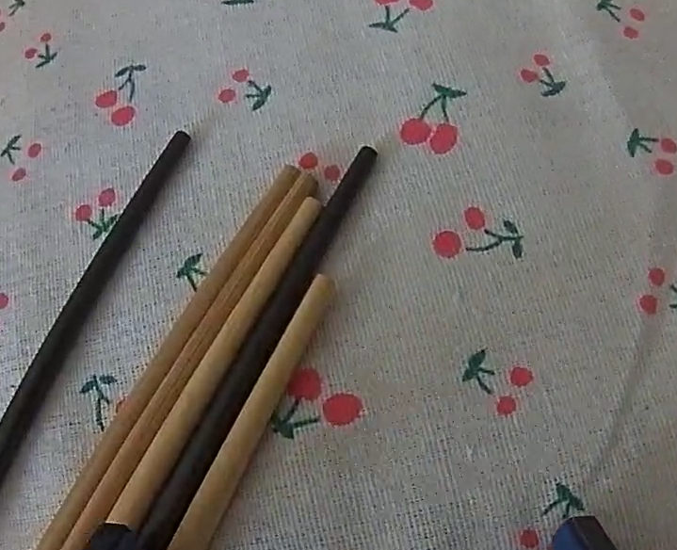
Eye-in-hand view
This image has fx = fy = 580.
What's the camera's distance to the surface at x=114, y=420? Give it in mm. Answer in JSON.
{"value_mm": 130}
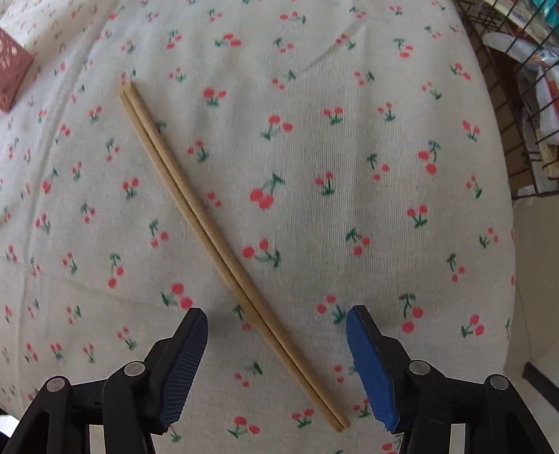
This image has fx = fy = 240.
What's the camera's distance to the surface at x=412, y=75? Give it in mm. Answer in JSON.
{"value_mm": 142}
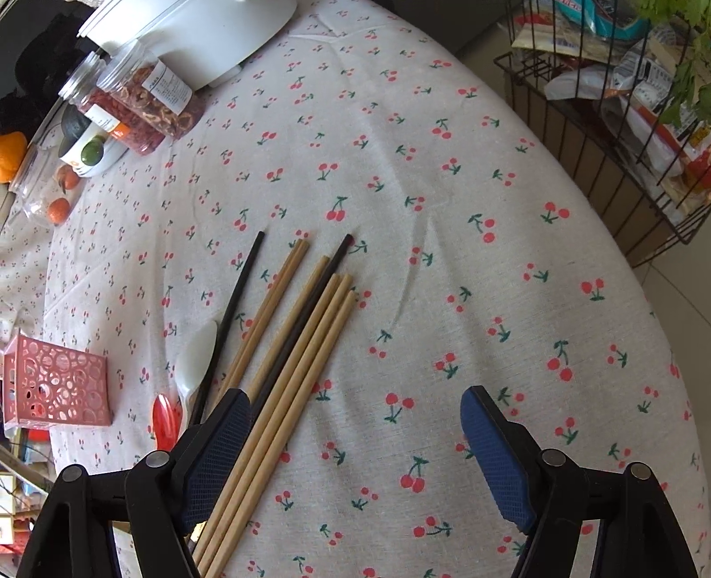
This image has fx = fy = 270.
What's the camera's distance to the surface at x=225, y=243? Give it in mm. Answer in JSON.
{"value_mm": 223}
